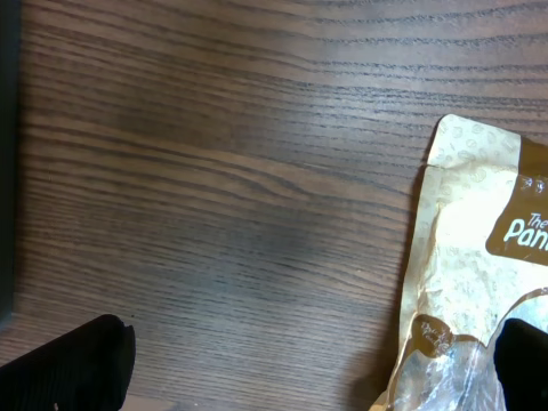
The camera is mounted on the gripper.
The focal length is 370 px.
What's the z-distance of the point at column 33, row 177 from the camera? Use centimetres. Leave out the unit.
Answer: 19.8
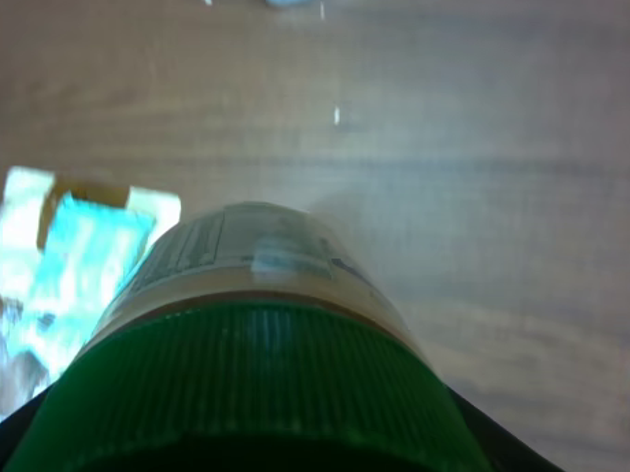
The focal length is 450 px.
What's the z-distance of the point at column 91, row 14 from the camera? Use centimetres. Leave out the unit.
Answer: 35.3
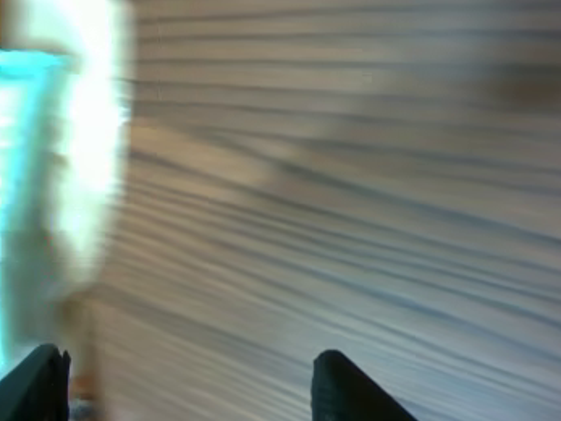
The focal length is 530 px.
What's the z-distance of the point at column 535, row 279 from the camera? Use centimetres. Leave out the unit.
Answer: 14.5
